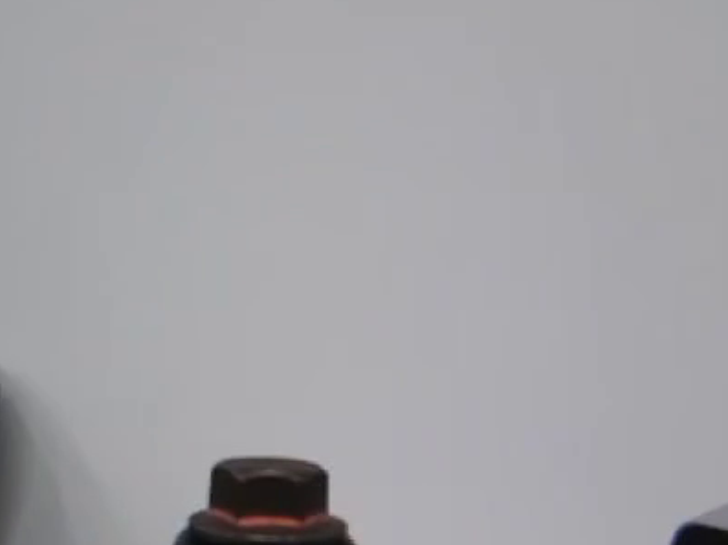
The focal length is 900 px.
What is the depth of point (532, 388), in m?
0.63
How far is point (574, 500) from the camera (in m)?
0.62
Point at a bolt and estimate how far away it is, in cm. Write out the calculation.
Location: (268, 492)
Opposite edges: (209, 488), (327, 488)
Apparent span = 327 − 209 = 118 px
Real span ≈ 1.5 cm
Depth = focal length × real span / apparent span = 900 × 1.5 / 118 = 11.4 cm
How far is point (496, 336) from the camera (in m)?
0.64
